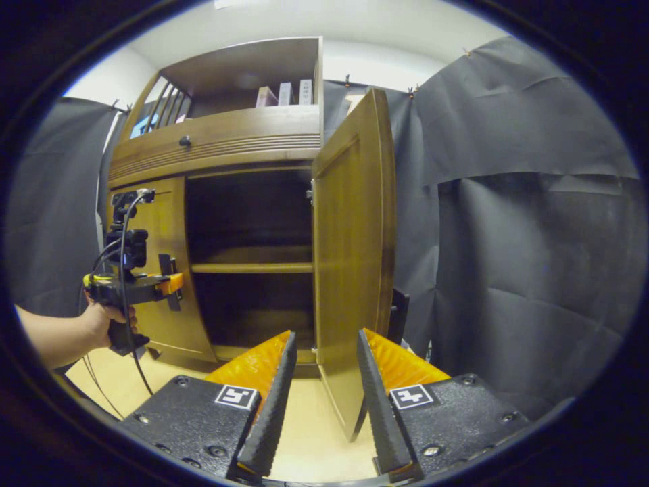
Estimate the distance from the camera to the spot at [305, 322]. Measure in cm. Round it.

66

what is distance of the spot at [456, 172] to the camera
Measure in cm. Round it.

67

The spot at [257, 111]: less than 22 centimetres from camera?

no

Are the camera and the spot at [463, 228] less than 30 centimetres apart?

no

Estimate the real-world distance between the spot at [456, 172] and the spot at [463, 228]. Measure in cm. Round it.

24

